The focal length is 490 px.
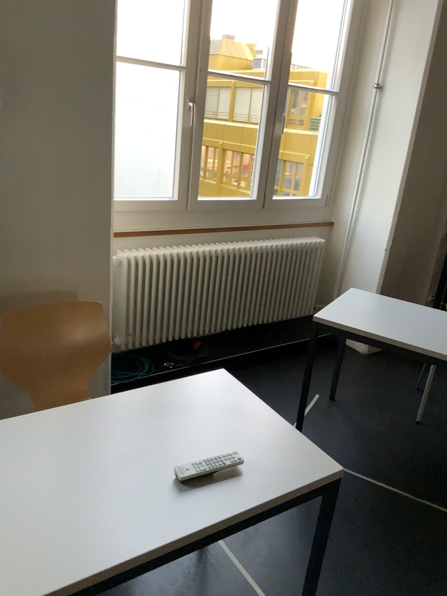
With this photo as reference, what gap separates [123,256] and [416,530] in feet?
6.47

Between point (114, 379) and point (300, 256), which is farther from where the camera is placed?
point (300, 256)

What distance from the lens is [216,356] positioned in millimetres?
3271

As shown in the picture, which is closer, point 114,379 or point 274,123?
point 114,379

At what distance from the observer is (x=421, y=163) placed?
3330mm

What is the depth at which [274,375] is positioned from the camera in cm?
322

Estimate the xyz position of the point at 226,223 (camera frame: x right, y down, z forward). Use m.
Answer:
(0.02, -0.45, 3.26)

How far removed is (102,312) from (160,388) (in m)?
0.67

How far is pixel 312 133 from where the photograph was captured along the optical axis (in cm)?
400

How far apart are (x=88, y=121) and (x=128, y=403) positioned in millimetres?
1183

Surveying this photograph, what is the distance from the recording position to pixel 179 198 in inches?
119

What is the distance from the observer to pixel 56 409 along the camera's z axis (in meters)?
1.46

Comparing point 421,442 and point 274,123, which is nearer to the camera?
point 421,442

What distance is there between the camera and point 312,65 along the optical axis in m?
3.88

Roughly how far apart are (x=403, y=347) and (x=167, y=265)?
4.70 ft

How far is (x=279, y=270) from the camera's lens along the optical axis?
3.51m

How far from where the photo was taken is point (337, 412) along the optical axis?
2949 millimetres

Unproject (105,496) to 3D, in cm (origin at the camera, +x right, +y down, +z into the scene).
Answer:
(-27, 47, 115)

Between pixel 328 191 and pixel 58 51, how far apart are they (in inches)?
93.0

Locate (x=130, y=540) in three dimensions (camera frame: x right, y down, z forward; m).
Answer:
(-0.19, 0.52, 1.04)

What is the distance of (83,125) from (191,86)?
1020mm

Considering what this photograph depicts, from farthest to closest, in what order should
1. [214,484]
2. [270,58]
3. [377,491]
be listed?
[270,58] > [377,491] > [214,484]

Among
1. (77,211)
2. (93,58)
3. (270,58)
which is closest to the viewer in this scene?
(93,58)
